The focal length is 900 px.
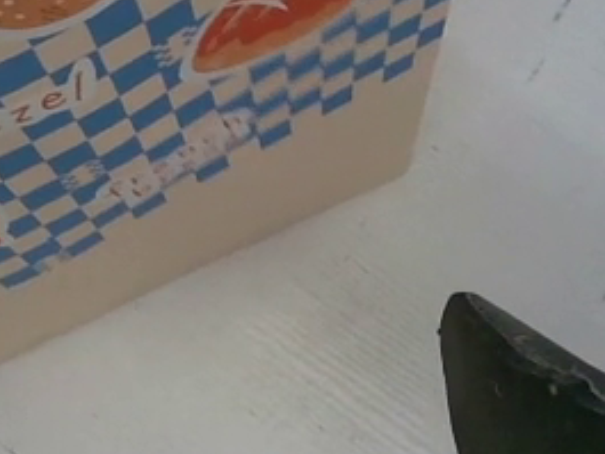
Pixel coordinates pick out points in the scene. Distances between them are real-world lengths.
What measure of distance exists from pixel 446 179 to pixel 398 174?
2.2 centimetres

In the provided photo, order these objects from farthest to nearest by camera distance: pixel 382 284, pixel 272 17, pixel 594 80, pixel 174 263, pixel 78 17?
1. pixel 594 80
2. pixel 382 284
3. pixel 174 263
4. pixel 272 17
5. pixel 78 17

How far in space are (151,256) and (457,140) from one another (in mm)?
155

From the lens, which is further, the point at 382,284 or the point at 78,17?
the point at 382,284

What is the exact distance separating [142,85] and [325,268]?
192mm

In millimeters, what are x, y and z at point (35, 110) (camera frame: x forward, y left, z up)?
(199, 61, 26)

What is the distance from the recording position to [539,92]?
41.6cm

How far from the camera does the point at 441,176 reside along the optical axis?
40.5cm

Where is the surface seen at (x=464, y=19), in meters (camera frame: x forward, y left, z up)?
(0.423, -0.075, 0.097)

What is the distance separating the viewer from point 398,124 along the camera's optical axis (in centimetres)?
34.4

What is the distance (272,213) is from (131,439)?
4.44 inches

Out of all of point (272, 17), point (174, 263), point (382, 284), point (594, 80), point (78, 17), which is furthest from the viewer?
point (594, 80)

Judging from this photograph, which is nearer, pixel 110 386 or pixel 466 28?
pixel 110 386

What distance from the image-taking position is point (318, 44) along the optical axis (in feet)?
0.82

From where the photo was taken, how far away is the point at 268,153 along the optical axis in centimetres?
30.0

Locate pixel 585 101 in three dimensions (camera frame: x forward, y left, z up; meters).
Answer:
(0.416, -0.129, 0.057)

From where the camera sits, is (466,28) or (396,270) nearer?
(396,270)

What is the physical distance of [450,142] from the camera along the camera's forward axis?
0.41 metres

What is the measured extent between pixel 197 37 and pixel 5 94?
0.05 m

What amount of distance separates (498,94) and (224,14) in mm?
233

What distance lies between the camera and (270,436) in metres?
0.38

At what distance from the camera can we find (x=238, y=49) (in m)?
0.23

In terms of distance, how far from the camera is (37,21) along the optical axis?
0.566 ft
